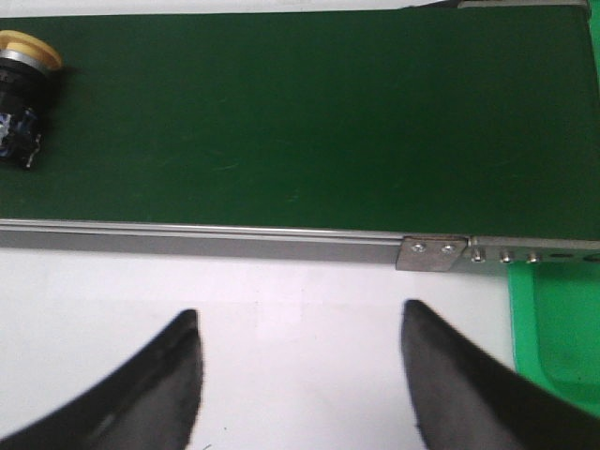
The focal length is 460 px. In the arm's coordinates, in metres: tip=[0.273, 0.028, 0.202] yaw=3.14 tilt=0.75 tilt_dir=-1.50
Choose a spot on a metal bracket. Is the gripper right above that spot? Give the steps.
Metal bracket: at (422, 253)
Going straight down, the gripper lands at: (330, 378)
Gap right in the image ~ 0.058 m
Gap up in the image ~ 0.066 m
Image right, in the arm's axes = (cos(yaw), sin(yaw)) = (cos(3.14), sin(3.14)) = (-1.000, 0.002)
Image up, in the arm's axes = (-sin(yaw), cos(yaw)) = (-0.002, -1.000)
Move = gap right * image right + gap up * image up = 0.058 * (-1.000, 0.002) + 0.066 * (-0.002, -1.000) = (-0.058, -0.066) m
Target = tip + move = (0.273, 0.028) + (-0.058, -0.066) = (0.215, -0.038) m
Length of the move = sqrt((-0.058)**2 + (-0.066)**2) = 0.088 m
Lined up (within 0.02 m)? 0.088 >= 0.02, so no
